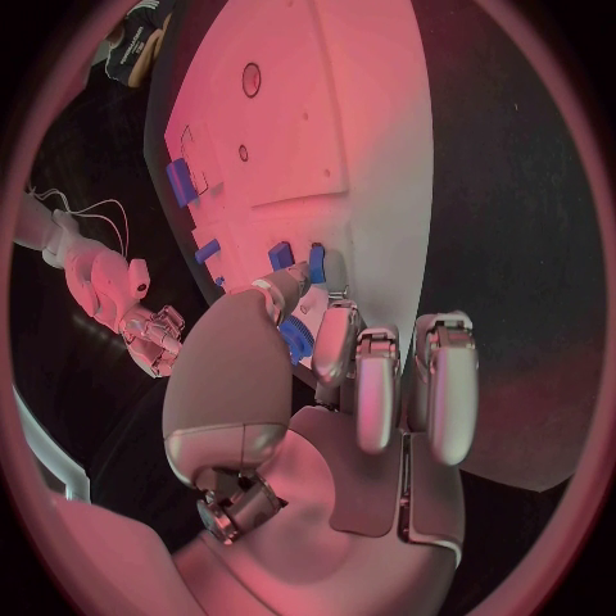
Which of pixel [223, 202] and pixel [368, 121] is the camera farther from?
pixel [223, 202]

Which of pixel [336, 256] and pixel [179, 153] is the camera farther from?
pixel [179, 153]

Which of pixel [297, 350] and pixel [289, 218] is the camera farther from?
pixel [297, 350]

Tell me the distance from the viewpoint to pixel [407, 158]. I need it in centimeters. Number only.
7.0

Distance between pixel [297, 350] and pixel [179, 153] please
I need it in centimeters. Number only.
32.6

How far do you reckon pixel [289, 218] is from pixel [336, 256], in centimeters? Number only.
4.9

